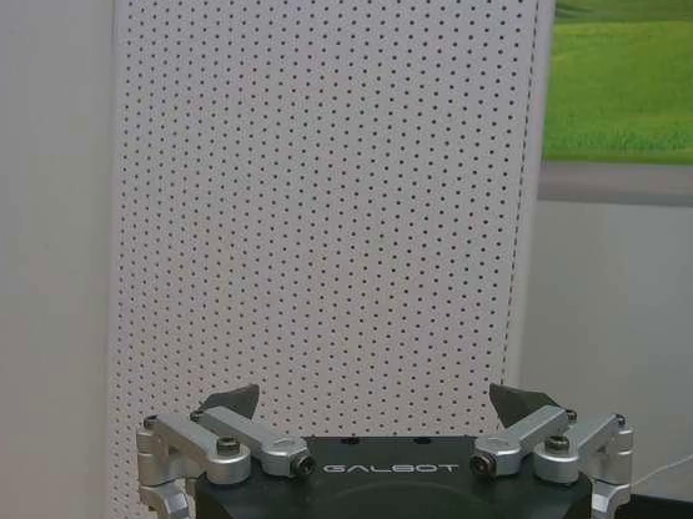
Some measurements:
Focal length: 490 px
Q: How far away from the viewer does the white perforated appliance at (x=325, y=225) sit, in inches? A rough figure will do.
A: 24 inches.
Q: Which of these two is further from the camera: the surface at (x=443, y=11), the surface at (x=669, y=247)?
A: The surface at (x=669, y=247).
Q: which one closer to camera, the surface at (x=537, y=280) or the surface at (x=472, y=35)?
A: The surface at (x=472, y=35).
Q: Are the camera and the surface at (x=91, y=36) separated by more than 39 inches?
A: No.
